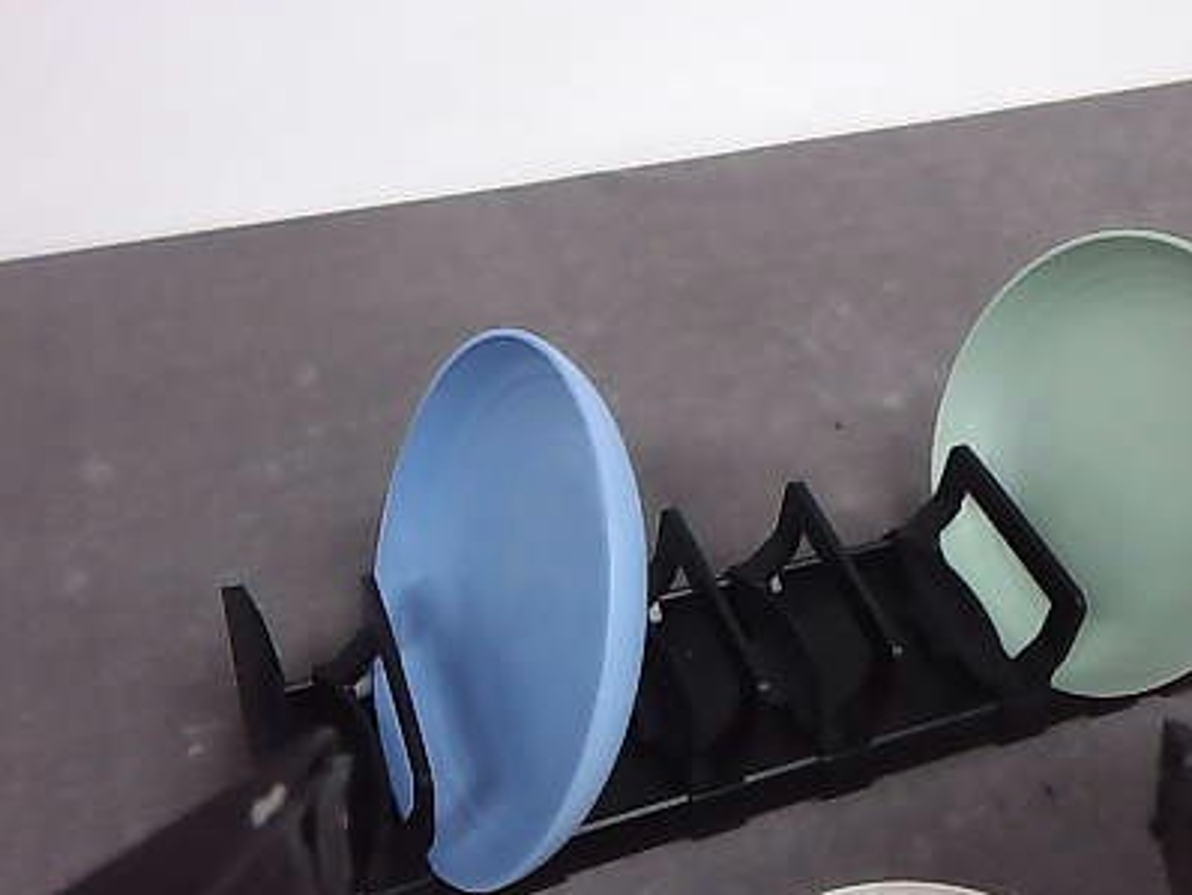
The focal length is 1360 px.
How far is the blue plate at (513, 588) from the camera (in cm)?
51.0
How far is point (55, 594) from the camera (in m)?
0.604
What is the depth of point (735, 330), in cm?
79.8
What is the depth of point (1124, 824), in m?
0.572
